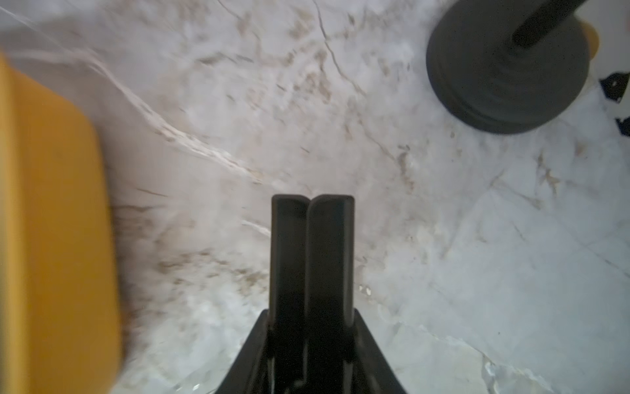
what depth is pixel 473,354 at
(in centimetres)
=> Roughly 15.4 cm.
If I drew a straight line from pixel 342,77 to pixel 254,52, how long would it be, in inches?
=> Roughly 3.1 in.
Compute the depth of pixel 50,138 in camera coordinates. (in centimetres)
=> Roughly 12.9 cm.
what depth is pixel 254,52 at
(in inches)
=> Roughly 7.5 in.
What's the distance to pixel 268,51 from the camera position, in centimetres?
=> Roughly 18.9 cm.
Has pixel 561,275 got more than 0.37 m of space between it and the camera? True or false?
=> False.
